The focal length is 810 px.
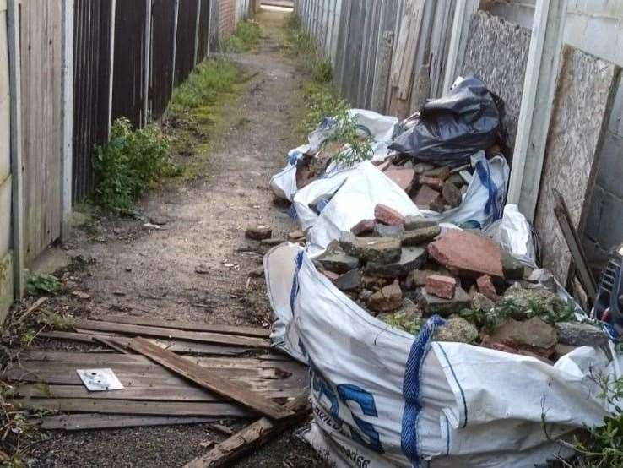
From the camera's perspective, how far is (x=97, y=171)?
6379 mm

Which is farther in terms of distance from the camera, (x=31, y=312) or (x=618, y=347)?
(x=31, y=312)

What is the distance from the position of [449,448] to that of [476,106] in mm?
3106

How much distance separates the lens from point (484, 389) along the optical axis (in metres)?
2.72

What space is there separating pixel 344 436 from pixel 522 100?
250 cm

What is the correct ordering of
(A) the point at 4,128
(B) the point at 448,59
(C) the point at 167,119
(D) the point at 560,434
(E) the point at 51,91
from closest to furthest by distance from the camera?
(D) the point at 560,434 → (A) the point at 4,128 → (E) the point at 51,91 → (B) the point at 448,59 → (C) the point at 167,119

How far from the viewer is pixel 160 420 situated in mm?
3602

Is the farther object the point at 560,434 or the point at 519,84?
the point at 519,84

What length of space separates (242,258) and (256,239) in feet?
1.31

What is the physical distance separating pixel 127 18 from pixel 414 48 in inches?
102

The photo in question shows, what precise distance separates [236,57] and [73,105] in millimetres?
10475

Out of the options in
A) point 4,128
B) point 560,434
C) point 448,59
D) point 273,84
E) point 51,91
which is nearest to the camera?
point 560,434

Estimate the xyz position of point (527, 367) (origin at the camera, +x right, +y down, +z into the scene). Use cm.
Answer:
(74, 46, 278)

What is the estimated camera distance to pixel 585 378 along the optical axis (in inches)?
112

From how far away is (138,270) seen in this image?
17.4 ft

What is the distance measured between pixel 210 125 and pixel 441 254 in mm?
6604

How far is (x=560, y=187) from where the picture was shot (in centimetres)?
430

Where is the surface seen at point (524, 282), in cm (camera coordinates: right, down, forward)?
(100, 23, 380)

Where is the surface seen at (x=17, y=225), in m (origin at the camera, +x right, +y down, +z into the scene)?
(-1.59, -0.05, 4.38)

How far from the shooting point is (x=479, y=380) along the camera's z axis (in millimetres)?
2734

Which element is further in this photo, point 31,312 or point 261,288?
point 261,288

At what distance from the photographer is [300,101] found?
12.0m

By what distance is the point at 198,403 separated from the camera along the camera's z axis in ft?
12.3
